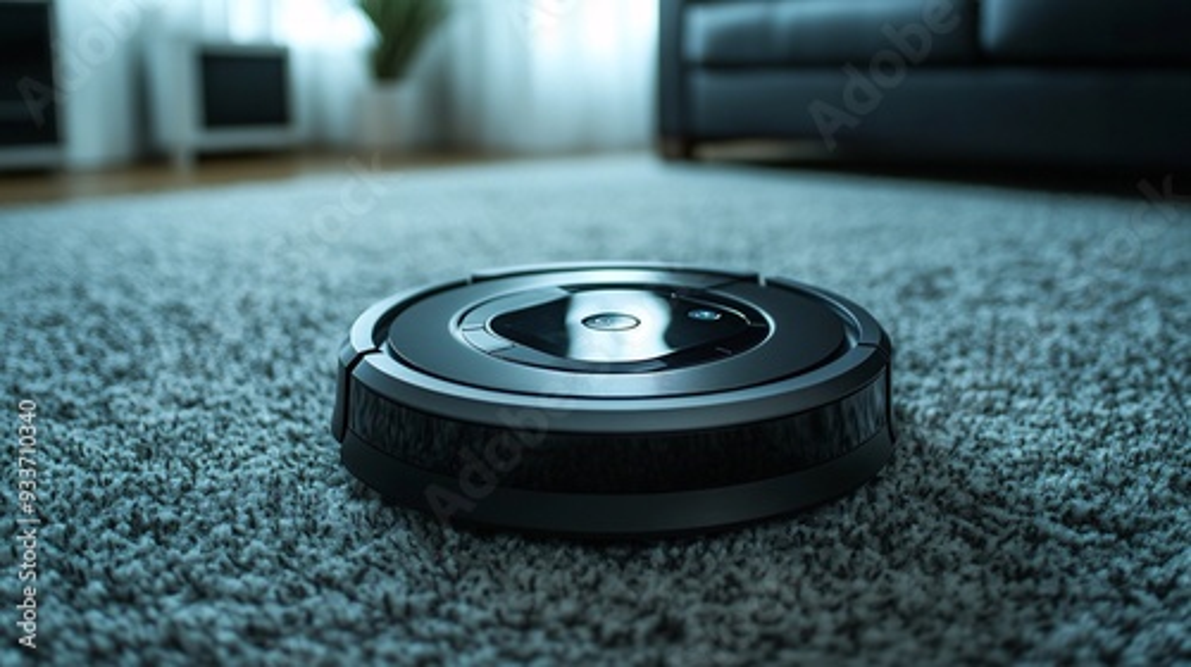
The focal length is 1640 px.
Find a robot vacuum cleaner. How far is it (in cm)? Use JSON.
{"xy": [613, 399], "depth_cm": 97.3}
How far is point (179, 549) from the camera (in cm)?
96.3
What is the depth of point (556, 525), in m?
0.96
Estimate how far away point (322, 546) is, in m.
0.97
